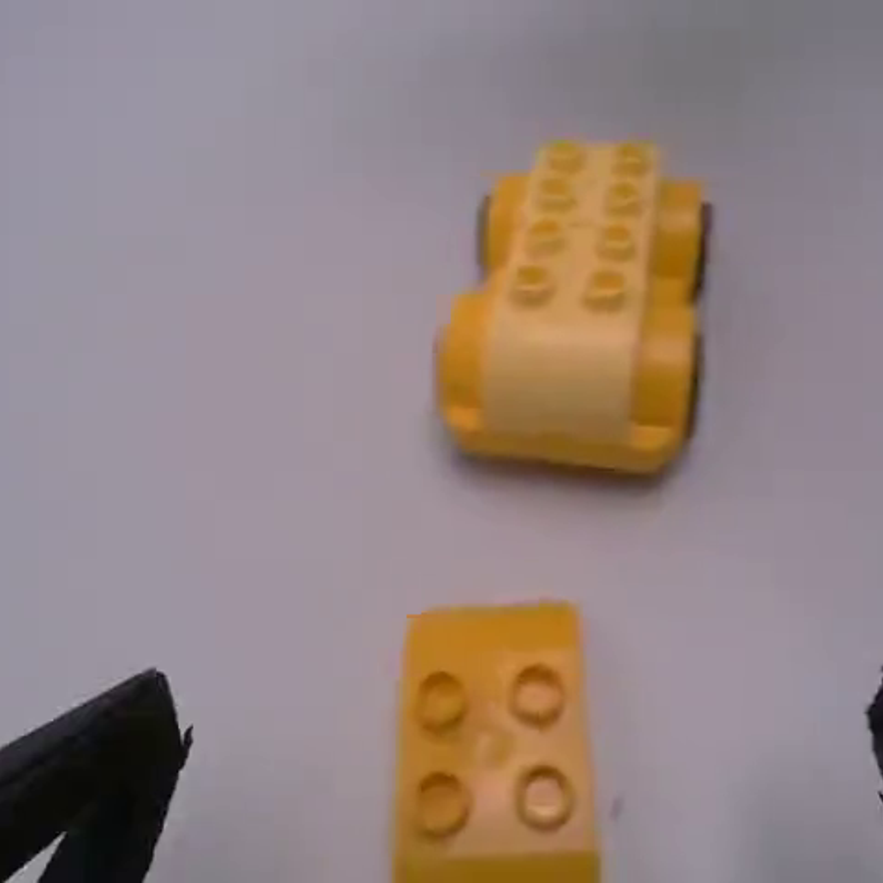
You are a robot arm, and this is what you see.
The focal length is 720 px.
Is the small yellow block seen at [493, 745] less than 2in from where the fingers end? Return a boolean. True
